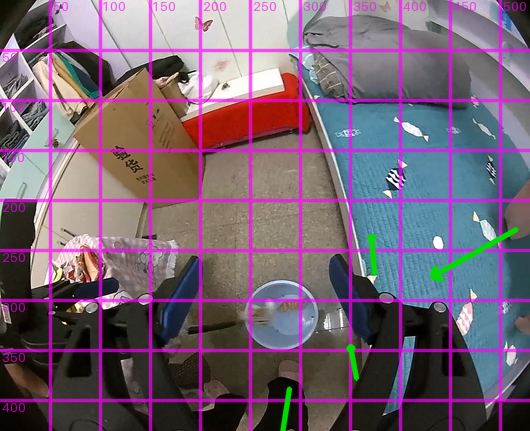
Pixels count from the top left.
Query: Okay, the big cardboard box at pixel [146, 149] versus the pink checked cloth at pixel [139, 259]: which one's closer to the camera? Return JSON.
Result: {"result": "pink checked cloth"}
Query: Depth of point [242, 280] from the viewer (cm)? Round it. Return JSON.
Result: {"result_cm": 95}
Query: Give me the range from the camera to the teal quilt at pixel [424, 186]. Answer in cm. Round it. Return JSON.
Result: {"result_cm": 52}
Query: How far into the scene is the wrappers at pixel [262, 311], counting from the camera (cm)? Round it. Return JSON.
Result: {"result_cm": 72}
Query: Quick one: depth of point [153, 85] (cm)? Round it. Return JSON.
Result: {"result_cm": 85}
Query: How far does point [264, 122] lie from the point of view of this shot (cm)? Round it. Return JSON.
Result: {"result_cm": 122}
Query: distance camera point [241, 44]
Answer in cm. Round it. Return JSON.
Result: {"result_cm": 104}
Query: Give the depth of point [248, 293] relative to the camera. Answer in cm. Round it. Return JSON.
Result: {"result_cm": 91}
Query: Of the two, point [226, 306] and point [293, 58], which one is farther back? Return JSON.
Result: {"result": "point [293, 58]"}
